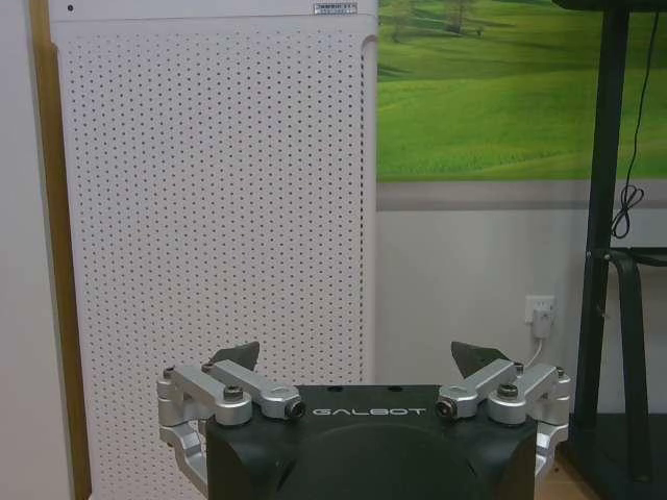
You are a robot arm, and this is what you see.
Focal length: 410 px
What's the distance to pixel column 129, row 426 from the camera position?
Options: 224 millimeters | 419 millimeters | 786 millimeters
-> 786 millimeters
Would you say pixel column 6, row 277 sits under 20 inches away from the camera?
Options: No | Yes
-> No
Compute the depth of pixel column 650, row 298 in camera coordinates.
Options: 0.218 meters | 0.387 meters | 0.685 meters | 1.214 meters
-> 1.214 meters
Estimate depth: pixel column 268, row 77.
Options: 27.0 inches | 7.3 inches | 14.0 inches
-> 27.0 inches
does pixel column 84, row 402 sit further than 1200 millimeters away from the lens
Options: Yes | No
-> No
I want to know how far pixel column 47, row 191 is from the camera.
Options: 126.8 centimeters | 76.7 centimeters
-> 76.7 centimeters
